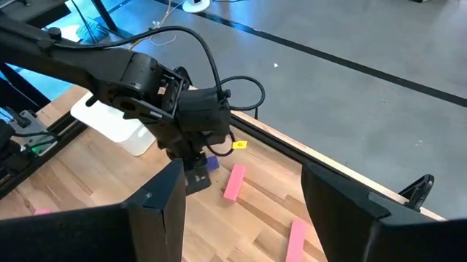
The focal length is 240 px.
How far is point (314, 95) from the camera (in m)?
1.681
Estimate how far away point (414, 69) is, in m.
1.711
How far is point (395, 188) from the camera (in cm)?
126.5
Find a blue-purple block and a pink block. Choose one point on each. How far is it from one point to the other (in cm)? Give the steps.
Blue-purple block: pixel (213, 163), depth ≈ 50.5 cm
Pink block: pixel (234, 184), depth ≈ 47.4 cm
Gap across the image ≈ 5.9 cm
Depth gap = 50.5 - 47.4 = 3.1 cm
Total distance = √(gap across the image² + depth gap²) = √(5.9² + 3.1²) = 6.7 cm
